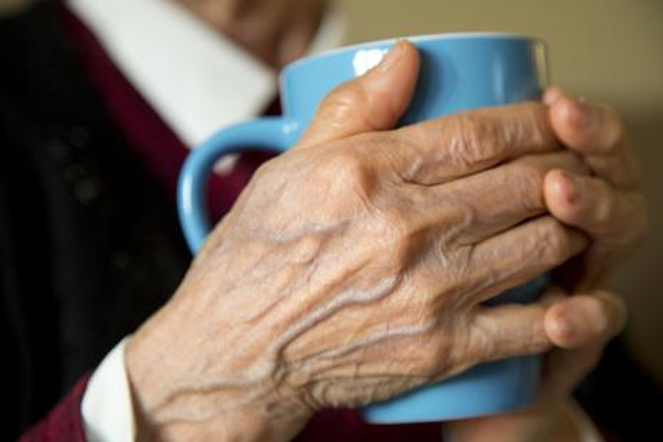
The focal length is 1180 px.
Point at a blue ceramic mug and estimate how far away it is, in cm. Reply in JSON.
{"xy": [433, 96], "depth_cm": 34.5}
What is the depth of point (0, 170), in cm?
50.0
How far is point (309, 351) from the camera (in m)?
0.356
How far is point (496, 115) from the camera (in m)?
0.347
